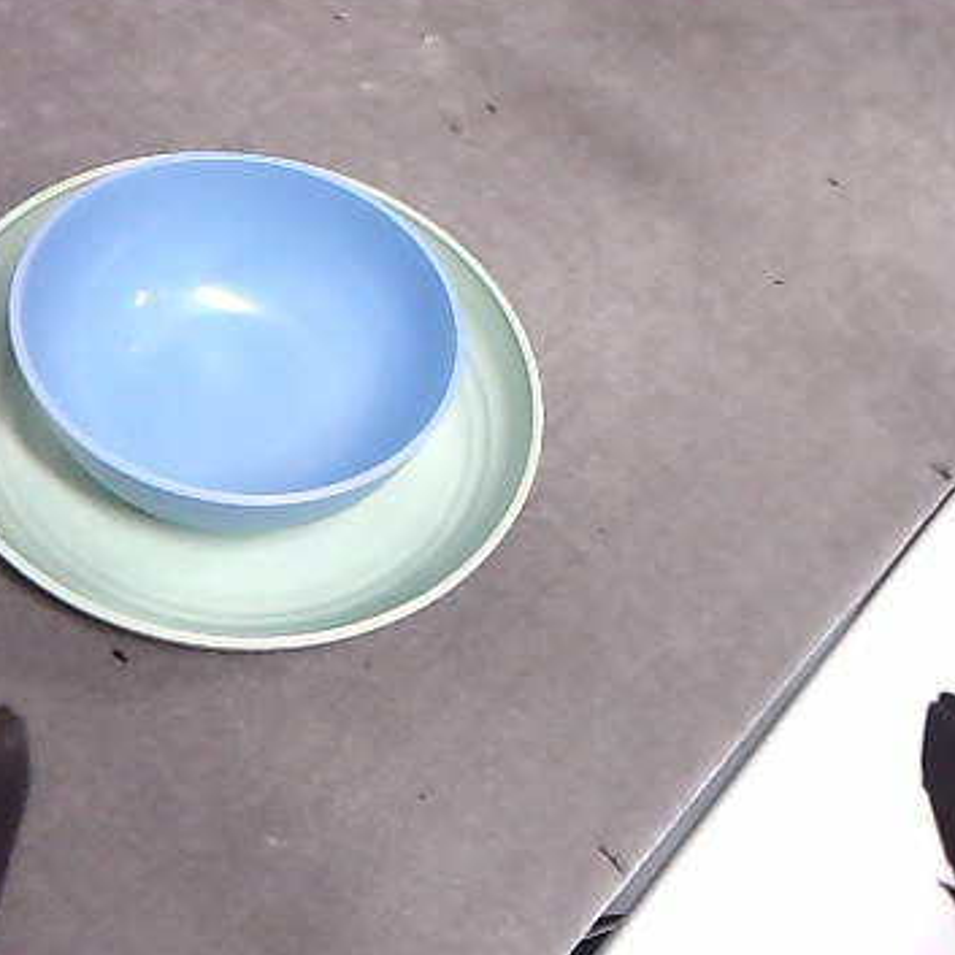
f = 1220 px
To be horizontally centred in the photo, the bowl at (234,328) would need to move right.
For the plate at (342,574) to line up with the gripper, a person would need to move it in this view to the right.
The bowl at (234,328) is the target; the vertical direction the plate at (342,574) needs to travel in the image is up.
